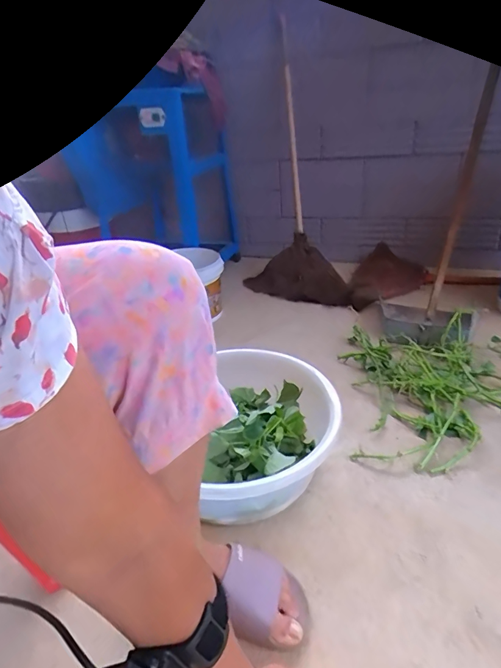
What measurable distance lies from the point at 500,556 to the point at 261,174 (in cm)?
134.1

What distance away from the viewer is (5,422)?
199mm

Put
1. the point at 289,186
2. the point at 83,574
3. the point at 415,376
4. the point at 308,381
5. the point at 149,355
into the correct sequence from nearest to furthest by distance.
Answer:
the point at 83,574 → the point at 149,355 → the point at 308,381 → the point at 415,376 → the point at 289,186

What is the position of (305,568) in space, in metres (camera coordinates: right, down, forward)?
(0.073, 0.316, 0.563)

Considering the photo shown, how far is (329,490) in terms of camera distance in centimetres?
67.3

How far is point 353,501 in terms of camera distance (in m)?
0.653

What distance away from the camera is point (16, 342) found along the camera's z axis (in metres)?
0.184

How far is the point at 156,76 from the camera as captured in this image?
1193mm

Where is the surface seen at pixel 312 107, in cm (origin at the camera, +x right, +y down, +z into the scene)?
(19.8, -72.7, 134.4)

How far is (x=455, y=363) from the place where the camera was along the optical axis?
0.860 metres

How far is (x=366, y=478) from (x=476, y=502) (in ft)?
0.528

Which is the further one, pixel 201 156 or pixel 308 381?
pixel 201 156

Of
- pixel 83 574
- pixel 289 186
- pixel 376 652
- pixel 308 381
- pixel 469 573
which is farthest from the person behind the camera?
pixel 289 186

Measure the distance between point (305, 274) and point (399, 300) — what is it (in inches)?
12.20

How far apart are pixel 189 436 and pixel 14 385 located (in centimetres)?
21.6

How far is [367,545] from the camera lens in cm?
58.8

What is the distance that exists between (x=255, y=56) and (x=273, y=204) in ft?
1.554

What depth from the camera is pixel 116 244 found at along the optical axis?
12.48 inches

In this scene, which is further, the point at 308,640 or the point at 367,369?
the point at 367,369

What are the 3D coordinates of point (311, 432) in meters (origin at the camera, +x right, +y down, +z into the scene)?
(0.106, 0.172, 0.733)

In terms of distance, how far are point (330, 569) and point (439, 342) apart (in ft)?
1.866

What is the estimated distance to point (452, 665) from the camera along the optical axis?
0.455 meters

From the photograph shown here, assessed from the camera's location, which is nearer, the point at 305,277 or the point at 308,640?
the point at 308,640
